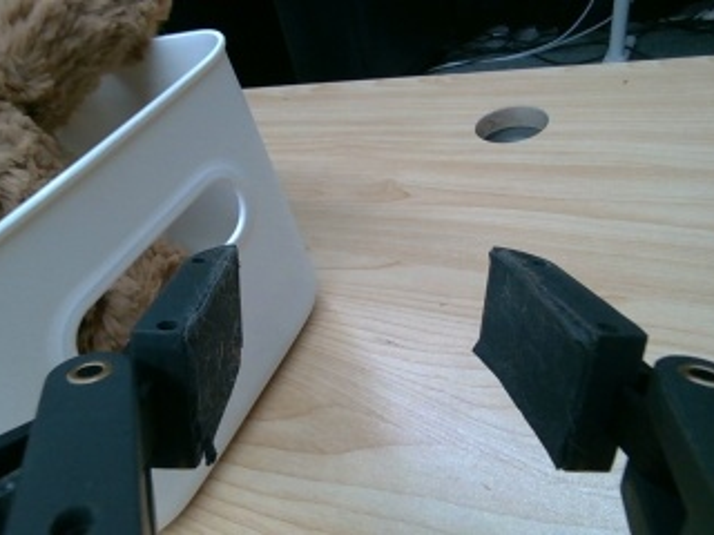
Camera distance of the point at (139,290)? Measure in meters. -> 0.190 m.
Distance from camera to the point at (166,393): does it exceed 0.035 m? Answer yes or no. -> Yes.
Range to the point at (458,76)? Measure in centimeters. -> 43.5 cm.
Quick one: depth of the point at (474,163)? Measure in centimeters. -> 33.6 cm.
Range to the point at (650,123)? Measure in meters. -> 0.320 m.
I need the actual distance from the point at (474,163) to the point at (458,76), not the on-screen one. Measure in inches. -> 5.5 in.
